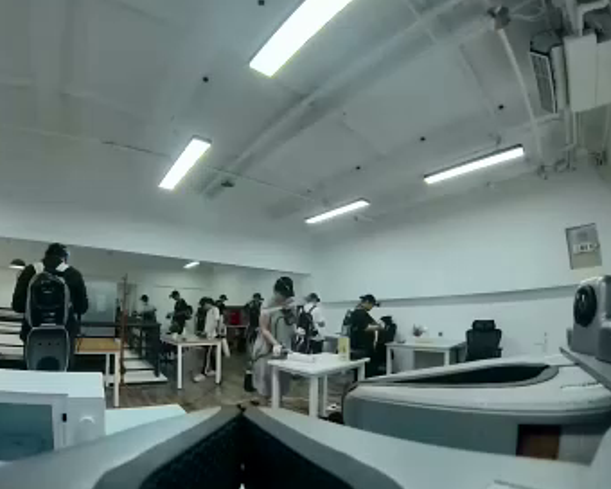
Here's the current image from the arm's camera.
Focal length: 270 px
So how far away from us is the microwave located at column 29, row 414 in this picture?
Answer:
approx. 1.3 ft
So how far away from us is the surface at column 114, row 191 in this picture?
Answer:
approx. 12.1 ft
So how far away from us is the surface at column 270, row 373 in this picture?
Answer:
approx. 8.6 ft
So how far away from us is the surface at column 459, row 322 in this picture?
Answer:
approx. 14.5 ft
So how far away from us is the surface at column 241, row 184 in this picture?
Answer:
approx. 15.8 ft
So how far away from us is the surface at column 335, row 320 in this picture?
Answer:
approx. 19.5 ft
